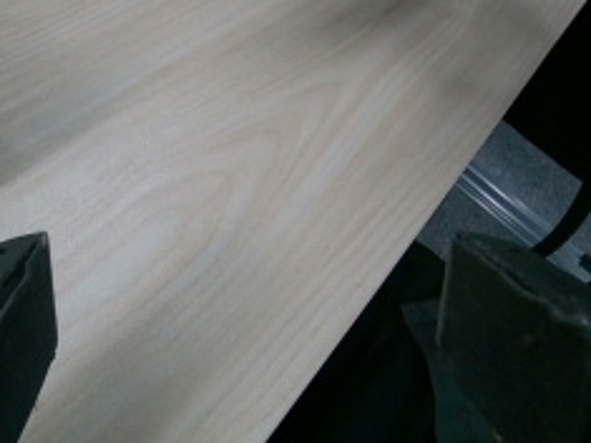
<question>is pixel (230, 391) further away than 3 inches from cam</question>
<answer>yes</answer>
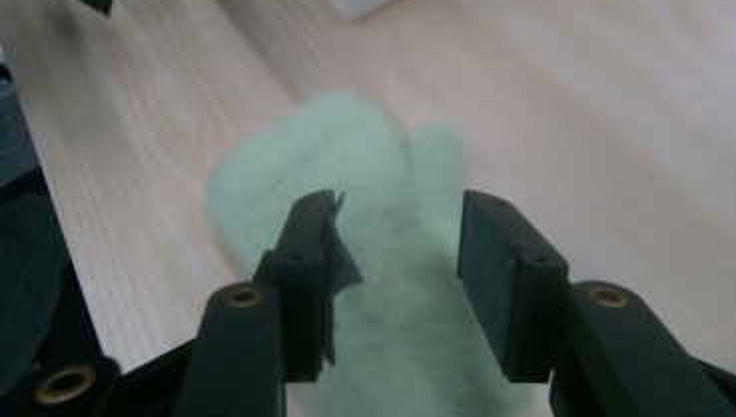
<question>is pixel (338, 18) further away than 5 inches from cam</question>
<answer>yes</answer>
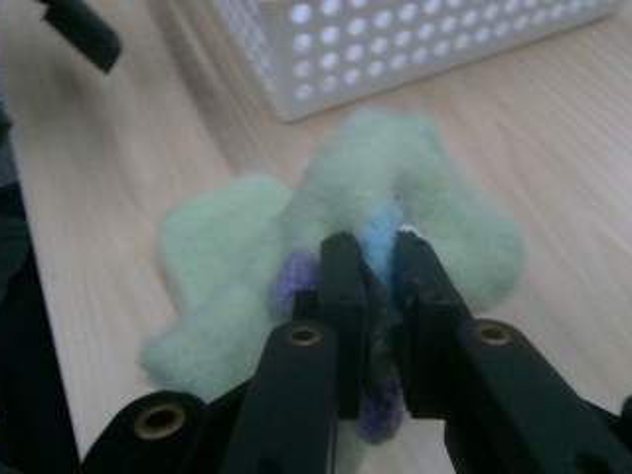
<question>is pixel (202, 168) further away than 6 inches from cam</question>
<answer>yes</answer>
